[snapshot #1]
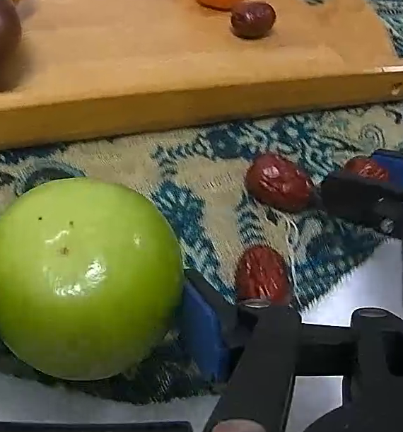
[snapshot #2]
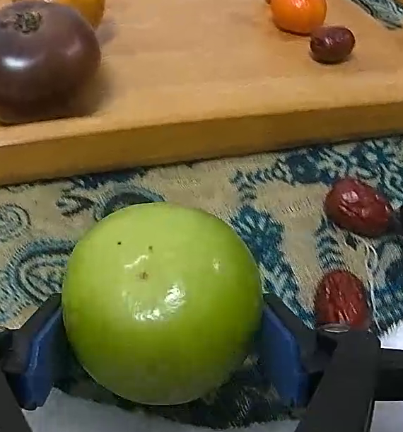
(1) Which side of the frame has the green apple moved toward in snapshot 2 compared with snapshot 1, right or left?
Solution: right
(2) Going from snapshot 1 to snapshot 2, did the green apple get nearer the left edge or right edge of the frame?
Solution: right edge
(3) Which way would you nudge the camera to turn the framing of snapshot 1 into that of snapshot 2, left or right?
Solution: left
